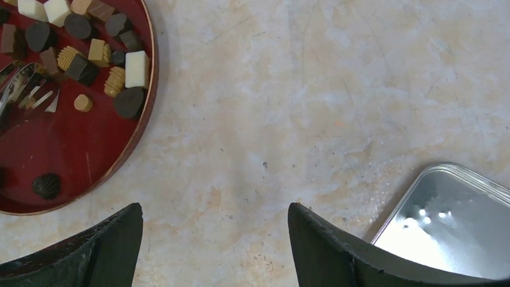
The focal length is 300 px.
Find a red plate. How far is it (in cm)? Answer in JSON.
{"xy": [75, 144], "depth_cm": 32.8}
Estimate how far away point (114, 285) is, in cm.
10.6
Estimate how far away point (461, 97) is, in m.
0.243
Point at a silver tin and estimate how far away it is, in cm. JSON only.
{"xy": [448, 229], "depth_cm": 23.5}
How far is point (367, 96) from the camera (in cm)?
26.1
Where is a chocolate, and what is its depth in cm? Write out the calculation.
Position in the image: (81, 72)
Edges: (76, 80), (88, 61)
Apparent size = √((88 − 76)² + (80 − 61)²) = 22 px
Real size ≈ 2.4 cm
Distance = focal length × real size ÷ apparent size = 300 × 2.4 ÷ 22 = 32.7 cm
